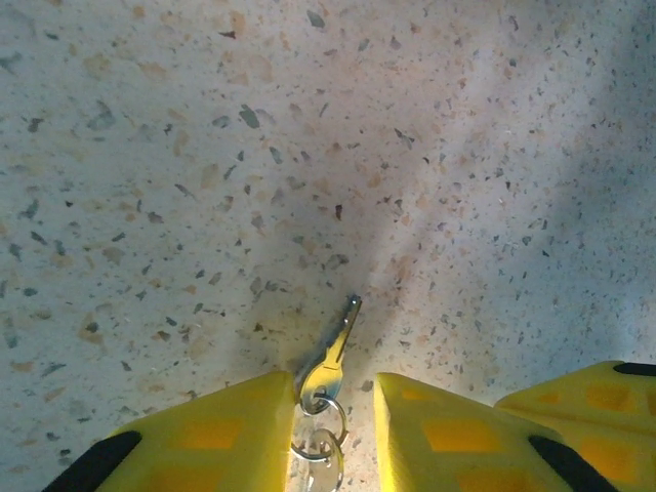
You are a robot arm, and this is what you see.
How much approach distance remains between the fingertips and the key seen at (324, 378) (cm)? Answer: 0.6 cm
